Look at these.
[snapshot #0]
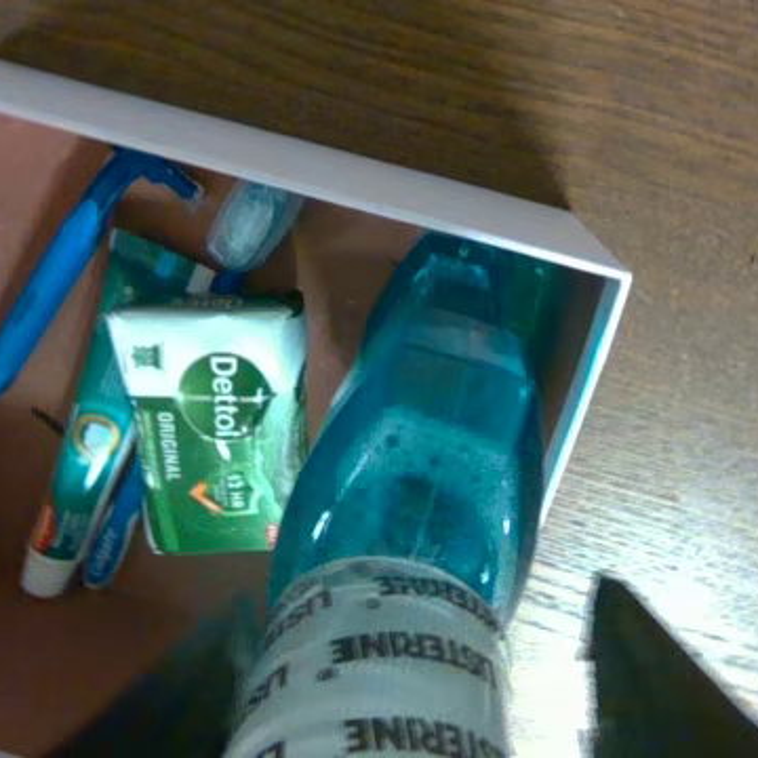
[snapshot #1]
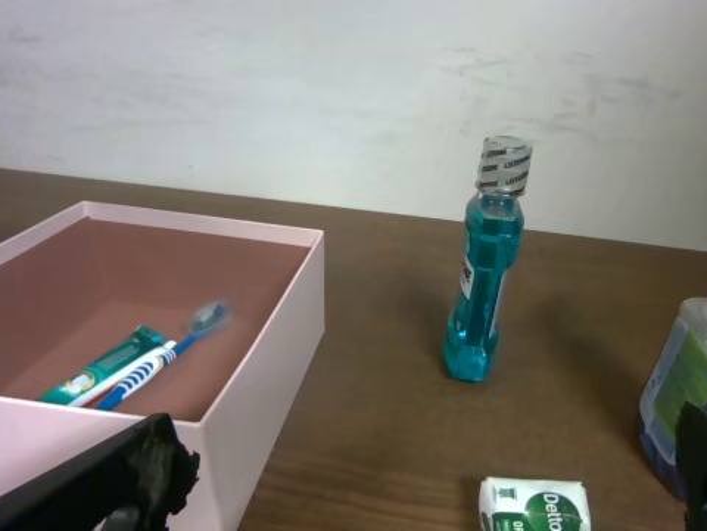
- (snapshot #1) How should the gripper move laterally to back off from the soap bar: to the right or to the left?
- left
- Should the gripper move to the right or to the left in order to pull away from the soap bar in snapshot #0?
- right
